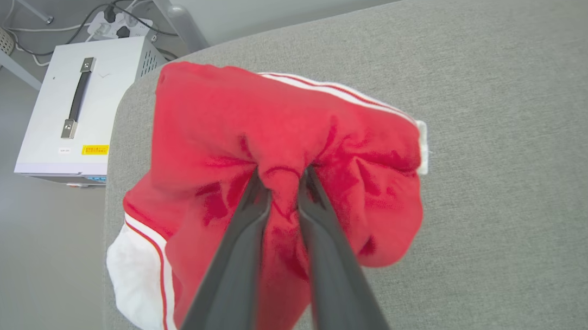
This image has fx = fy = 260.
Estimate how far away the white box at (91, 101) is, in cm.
60.8
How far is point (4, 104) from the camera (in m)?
0.896
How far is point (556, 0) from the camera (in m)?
0.272
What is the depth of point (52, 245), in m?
0.726
